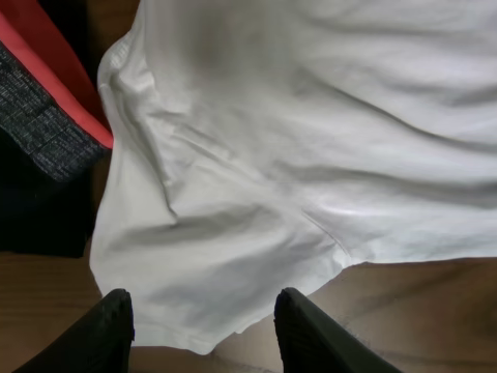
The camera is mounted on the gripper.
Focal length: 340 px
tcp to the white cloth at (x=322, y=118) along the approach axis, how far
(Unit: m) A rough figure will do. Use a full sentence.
To be level with the white cloth at (x=322, y=118), the gripper must still advance 0.16 m.

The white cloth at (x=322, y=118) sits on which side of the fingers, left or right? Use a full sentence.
In the photo, the white cloth at (x=322, y=118) is found to the right of the gripper.

